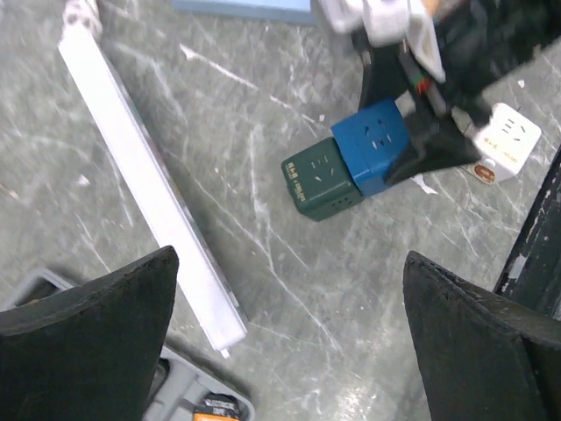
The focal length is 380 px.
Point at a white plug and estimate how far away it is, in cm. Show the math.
Pixel: (507, 138)
Endpoints: (480, 180), (521, 115)
Size in the image = sqrt((521 - 480)**2 + (180 - 115)**2) = 77 px
Real size ~ 7.5 cm
Distance = focal length * real size / size in the image = 380 * 7.5 / 77 = 37.0 cm
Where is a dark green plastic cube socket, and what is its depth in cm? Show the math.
Pixel: (323, 190)
Endpoints: (292, 195), (346, 168)
Size in the image = sqrt((346 - 292)**2 + (195 - 168)**2) = 60 px
Real size ~ 5.3 cm
Distance = focal length * real size / size in the image = 380 * 5.3 / 60 = 33.6 cm
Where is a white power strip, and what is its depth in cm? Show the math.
Pixel: (202, 282)
Endpoints: (134, 197), (170, 179)
Size in the image = sqrt((170 - 134)**2 + (197 - 179)**2) = 40 px
Real size ~ 3.3 cm
Distance = focal length * real size / size in the image = 380 * 3.3 / 40 = 31.4 cm
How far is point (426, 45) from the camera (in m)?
0.217
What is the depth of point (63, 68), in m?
0.402
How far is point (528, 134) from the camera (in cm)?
37.5
